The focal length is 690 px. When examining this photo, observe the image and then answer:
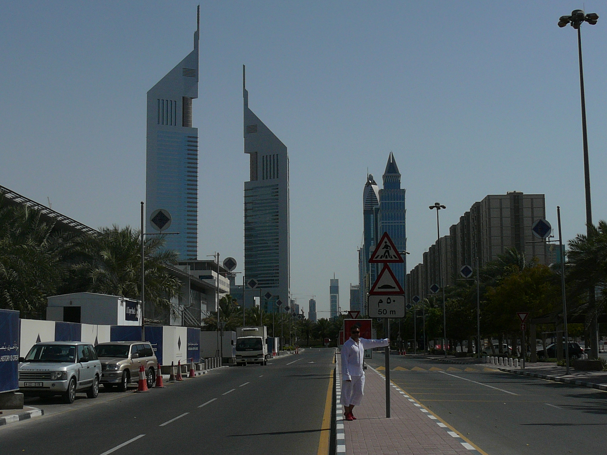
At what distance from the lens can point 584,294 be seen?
35281mm

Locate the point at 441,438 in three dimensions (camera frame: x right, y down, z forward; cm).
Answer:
(223, 342, 1114)

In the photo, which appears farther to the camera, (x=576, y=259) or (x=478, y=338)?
(x=478, y=338)

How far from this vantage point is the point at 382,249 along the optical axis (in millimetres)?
13828

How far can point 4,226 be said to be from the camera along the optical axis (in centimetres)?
3725

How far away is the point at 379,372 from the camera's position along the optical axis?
3706 centimetres

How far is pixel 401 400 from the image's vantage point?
18.6 metres

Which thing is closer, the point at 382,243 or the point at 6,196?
the point at 382,243

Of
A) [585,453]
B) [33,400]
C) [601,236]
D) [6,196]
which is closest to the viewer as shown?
[585,453]

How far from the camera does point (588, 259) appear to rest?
34.4 metres

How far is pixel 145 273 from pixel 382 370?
54.1ft

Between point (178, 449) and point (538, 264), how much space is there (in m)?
50.1

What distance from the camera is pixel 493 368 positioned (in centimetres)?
4341

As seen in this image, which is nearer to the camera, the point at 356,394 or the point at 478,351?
the point at 356,394

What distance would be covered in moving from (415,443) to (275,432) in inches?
133

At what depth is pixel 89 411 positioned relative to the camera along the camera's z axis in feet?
58.2

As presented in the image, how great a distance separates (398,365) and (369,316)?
33870 mm

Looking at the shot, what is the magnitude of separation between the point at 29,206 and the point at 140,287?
27.6 ft

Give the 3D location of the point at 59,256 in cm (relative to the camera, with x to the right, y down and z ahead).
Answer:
(-1555, 183, 4384)

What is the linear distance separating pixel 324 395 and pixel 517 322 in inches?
1345

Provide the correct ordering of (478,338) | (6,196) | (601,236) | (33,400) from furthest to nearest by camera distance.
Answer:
(478,338)
(6,196)
(601,236)
(33,400)

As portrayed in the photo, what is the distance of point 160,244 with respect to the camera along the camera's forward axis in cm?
4759

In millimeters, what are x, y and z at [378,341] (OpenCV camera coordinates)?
(1423, 2169, 13117)
